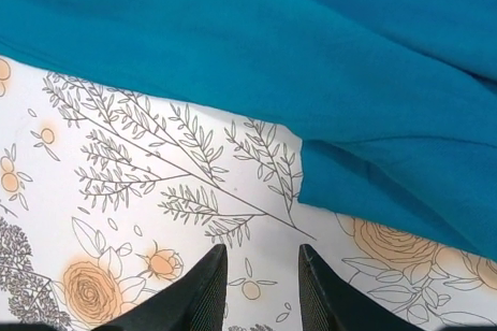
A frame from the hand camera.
### What's the camera's distance to the teal cloth @ (435, 68), in centimetres? Answer in a sentence.
It's roughly 13.2 centimetres from the lens.

### to reach the teal cloth @ (435, 68) do the jaws go right?
yes

